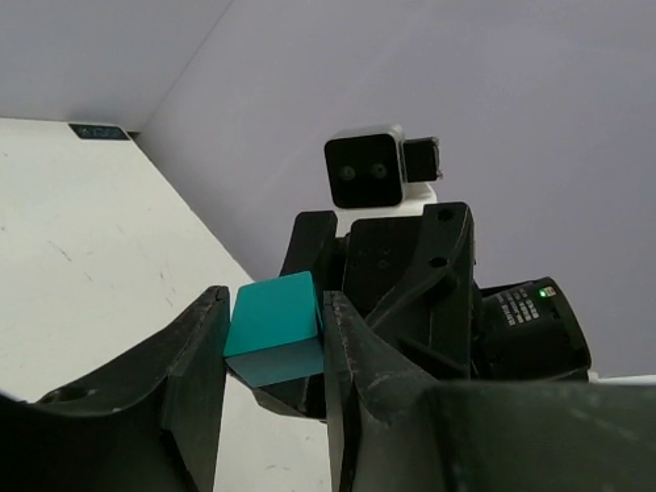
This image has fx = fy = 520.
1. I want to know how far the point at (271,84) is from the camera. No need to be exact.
About 81 cm
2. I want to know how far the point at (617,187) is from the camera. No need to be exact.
About 67 cm
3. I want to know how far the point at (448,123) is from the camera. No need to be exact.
About 73 cm
